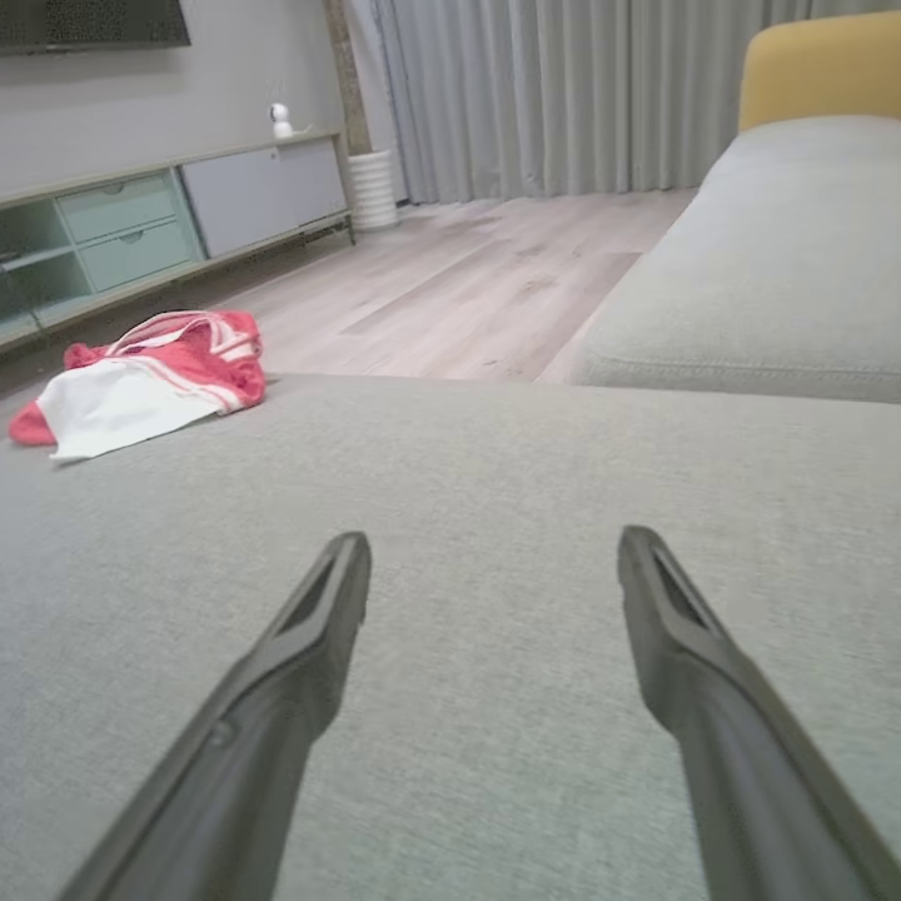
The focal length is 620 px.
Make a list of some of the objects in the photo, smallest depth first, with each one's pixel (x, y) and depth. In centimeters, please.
1. red and white cloth: [173, 371]; 50.3 cm
2. white plant pot: [374, 208]; 322.0 cm

